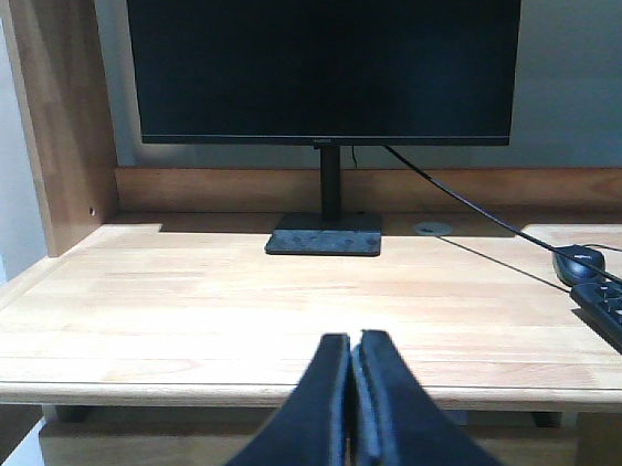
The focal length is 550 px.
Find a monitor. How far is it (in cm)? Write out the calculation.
Location: (323, 65)
Edges: (140, 121), (510, 121)
Size in pixels = 510 - 140 = 370 px
Actual size ≈ 54.7 cm
Depth = focal length · actual size / size in pixels = 550 · 54.7 / 370 = 81.3 cm
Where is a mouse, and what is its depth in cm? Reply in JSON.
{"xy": [576, 267], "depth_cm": 70.3}
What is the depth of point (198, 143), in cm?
83.2
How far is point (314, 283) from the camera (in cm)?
71.2
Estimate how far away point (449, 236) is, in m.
0.874
